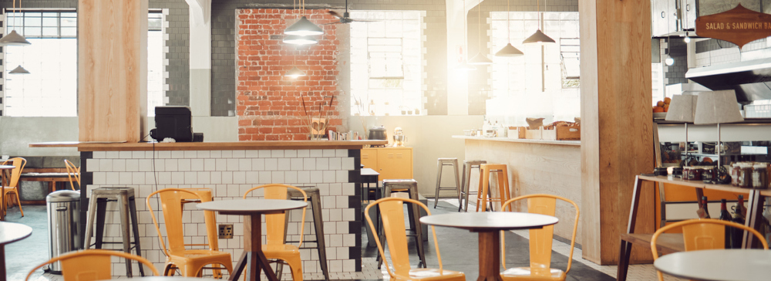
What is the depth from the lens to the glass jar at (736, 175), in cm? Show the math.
Opposite edges: (736, 162), (736, 186)
Actual size across the view ≈ 12.7 cm
Apparent size = 186 - 162 = 24 px
Focal length ≈ 550 px
Depth = focal length × actual size / apparent size = 550 × 12.7 / 24 = 291.0 cm
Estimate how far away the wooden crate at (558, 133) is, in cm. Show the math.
Opposite edges: (541, 133), (580, 133)
Actual size across the view ≈ 39.3 cm
Apparent size = 580 - 541 = 39 px
Depth = focal length × actual size / apparent size = 550 × 39.3 / 39 = 554.2 cm
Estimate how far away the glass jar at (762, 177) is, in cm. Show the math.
Opposite edges: (761, 162), (761, 188)
Actual size across the view ≈ 13.2 cm
Apparent size = 188 - 162 = 26 px
Depth = focal length × actual size / apparent size = 550 × 13.2 / 26 = 279.2 cm
